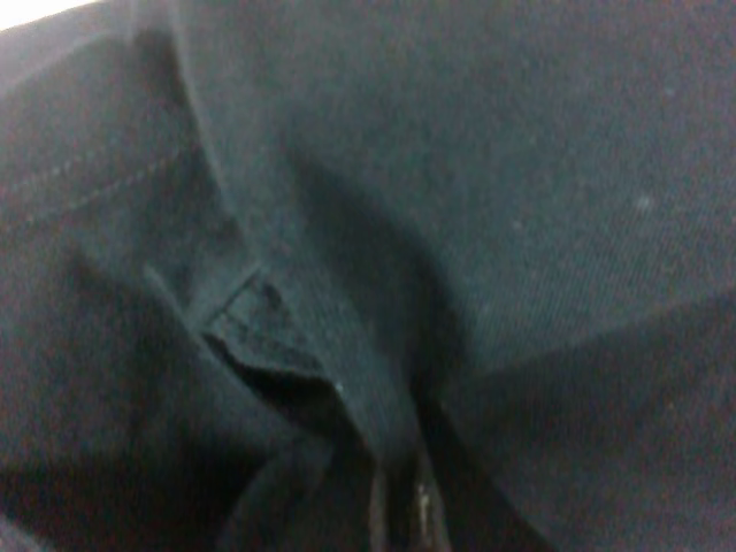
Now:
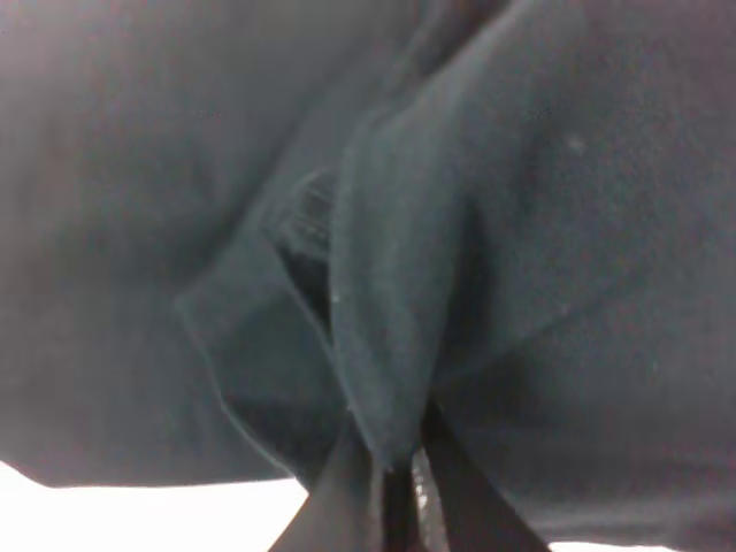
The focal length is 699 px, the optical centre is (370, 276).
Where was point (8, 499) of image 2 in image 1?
out of view
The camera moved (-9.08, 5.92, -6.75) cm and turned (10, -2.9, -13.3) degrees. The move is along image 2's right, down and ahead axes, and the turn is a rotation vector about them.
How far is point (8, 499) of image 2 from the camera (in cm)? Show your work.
Same point in image 1: out of view, so can't triangulate
Estimated depth ≈ 28.9 cm
